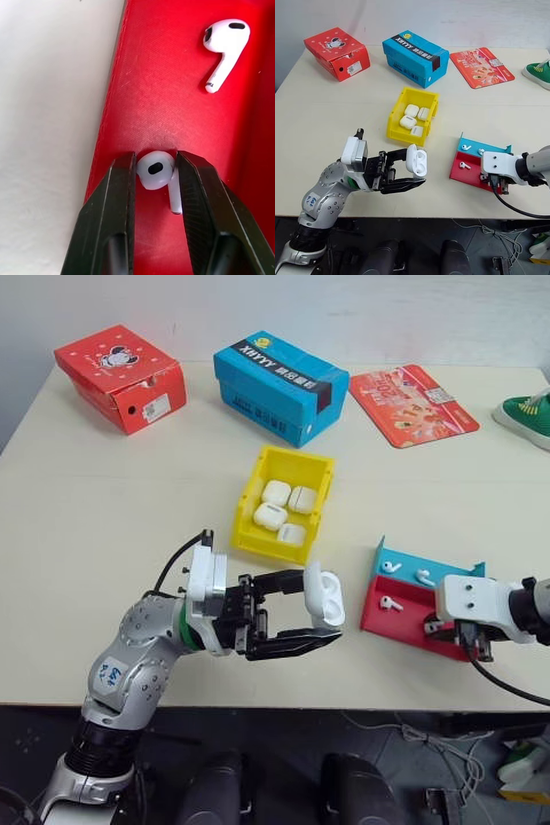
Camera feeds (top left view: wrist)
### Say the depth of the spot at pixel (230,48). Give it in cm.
10

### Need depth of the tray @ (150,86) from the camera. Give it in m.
0.11

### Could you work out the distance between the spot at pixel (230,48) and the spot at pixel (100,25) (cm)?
6

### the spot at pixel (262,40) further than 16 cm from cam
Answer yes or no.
no

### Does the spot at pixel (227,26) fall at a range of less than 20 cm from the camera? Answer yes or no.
yes

